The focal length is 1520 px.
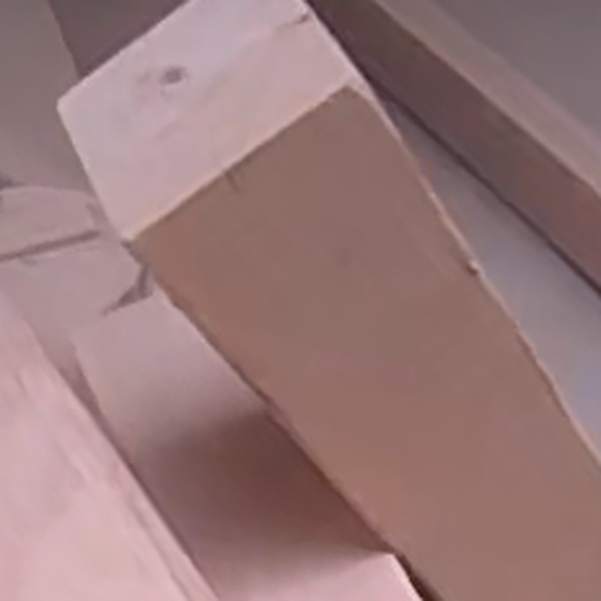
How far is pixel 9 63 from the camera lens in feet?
7.279

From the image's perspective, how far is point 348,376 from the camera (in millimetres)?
905

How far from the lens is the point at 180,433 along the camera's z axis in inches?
44.49

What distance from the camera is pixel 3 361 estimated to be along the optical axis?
0.826 meters

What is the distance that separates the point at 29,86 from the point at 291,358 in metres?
1.420

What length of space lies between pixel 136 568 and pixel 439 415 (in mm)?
309

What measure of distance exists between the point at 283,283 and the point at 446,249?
0.106m

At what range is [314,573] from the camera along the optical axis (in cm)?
100.9

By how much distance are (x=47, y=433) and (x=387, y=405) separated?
241mm

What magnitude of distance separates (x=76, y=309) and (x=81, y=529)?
0.517 meters

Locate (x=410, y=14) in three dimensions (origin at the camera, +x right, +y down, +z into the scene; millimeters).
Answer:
(164, -428, 2352)

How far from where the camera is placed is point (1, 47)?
2.228m

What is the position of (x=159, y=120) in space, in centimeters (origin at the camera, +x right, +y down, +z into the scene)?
(-7.7, -9.7, 83.0)

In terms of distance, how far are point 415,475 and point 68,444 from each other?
0.289m

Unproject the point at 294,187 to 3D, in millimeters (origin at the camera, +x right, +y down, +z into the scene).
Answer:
(-4, -59, 808)

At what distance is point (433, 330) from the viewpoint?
922mm

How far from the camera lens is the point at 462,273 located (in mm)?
904

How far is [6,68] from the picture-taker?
2212 millimetres
